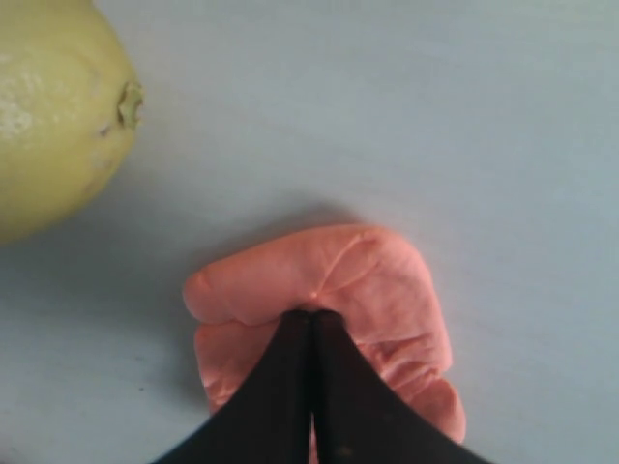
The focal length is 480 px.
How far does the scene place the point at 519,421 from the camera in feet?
0.447

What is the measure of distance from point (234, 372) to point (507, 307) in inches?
2.92

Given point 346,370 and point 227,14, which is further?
point 227,14

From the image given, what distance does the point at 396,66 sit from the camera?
0.355 feet

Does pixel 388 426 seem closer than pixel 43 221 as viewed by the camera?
Yes

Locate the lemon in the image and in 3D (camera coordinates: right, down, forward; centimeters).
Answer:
(49,107), at (-4.5, -1.8, 8.4)

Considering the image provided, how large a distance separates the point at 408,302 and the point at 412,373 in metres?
0.021

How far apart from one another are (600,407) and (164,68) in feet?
0.474

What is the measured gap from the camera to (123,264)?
0.134 metres

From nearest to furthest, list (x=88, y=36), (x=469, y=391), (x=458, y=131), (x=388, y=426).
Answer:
1. (x=388, y=426)
2. (x=88, y=36)
3. (x=458, y=131)
4. (x=469, y=391)

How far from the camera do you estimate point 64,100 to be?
86mm

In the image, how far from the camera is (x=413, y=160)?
4.52 inches

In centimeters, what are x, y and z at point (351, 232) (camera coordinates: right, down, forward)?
(1.1, 0.5, 11.6)

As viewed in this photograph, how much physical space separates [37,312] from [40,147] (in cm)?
8.0

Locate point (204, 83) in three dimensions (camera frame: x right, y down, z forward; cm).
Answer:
(-2.5, -3.1, 11.5)

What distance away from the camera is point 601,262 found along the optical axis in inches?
4.62

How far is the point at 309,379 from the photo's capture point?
0.316 feet

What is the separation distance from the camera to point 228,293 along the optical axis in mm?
124
